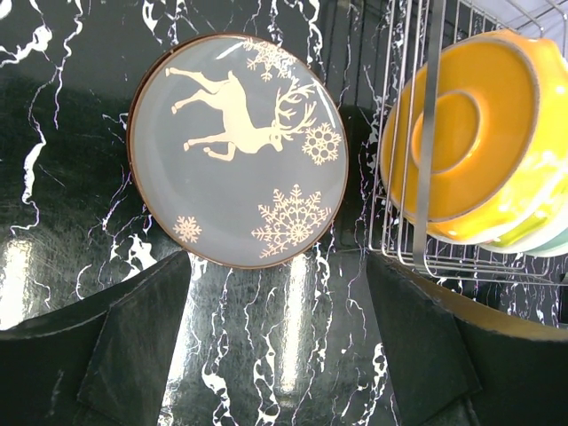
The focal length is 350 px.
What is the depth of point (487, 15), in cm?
52.7
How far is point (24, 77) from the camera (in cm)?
26.4
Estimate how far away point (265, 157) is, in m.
0.341
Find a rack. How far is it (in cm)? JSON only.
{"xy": [450, 21], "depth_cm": 50.0}
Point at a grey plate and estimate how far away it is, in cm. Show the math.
Pixel: (237, 145)
Edges: (184, 44), (291, 256)
Apparent size = sqrt((291 - 184)**2 + (256 - 44)**2) = 237 px
Real size ~ 21.0 cm
Depth = focal length * real size / apparent size = 350 * 21.0 / 237 = 31.0 cm
